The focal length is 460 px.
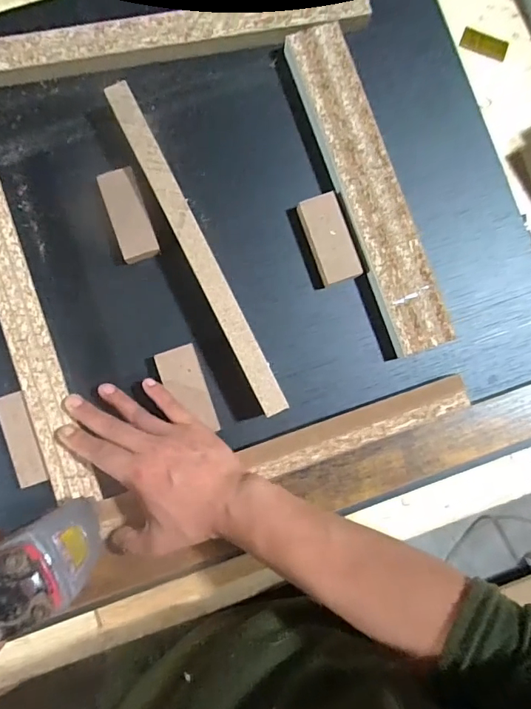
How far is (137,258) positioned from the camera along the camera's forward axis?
410mm

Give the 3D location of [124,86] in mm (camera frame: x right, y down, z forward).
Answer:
(-122, -232, 399)

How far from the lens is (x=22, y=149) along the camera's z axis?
1.402 feet

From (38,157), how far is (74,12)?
157mm

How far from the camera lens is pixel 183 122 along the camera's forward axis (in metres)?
0.427

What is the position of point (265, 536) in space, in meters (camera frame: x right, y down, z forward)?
(0.000, 0.126, 0.319)

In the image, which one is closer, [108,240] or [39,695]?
[108,240]

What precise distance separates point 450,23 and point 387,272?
280 millimetres

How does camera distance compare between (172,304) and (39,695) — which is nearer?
(172,304)

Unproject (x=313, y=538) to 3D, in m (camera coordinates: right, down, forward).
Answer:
(0.033, 0.123, 0.309)

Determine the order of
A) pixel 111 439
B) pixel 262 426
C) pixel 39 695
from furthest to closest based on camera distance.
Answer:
pixel 39 695 → pixel 262 426 → pixel 111 439

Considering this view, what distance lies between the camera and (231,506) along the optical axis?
13.16 inches

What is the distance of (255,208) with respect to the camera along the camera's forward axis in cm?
43.3

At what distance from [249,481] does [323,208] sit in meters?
0.245

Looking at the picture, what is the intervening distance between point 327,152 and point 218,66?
138 millimetres

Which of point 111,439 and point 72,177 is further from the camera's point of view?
point 72,177

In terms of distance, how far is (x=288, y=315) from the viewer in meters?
0.428

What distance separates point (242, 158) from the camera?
435mm

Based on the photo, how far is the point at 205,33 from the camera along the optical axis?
42.0 centimetres

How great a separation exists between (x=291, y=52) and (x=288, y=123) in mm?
59

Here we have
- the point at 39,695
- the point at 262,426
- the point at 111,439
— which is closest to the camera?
the point at 111,439

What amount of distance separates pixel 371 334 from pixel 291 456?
0.133 metres

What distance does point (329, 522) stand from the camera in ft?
1.026
